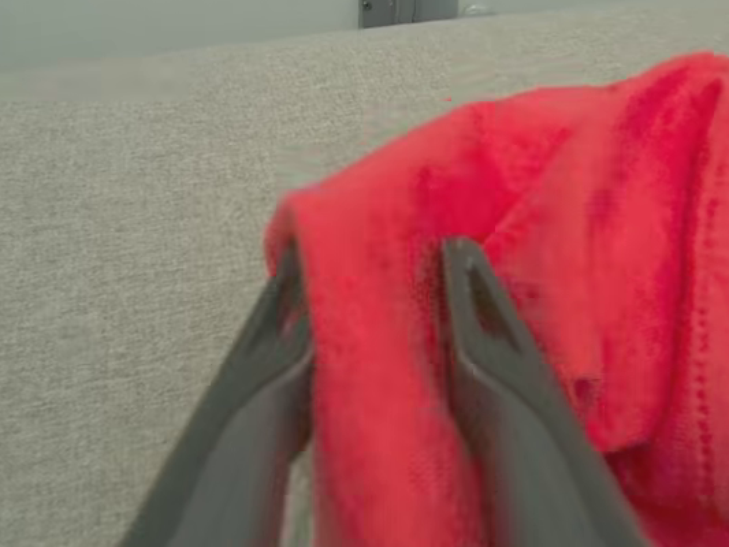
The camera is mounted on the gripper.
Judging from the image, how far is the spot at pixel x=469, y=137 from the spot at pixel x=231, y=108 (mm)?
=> 167 millimetres
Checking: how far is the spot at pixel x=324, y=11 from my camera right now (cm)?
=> 60.6 centimetres
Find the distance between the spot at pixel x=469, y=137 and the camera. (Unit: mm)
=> 118 millimetres
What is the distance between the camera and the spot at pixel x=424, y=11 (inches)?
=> 24.9 inches
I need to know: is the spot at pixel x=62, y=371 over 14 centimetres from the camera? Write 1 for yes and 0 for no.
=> 1
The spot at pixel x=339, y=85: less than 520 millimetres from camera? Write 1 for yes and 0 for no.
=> 1
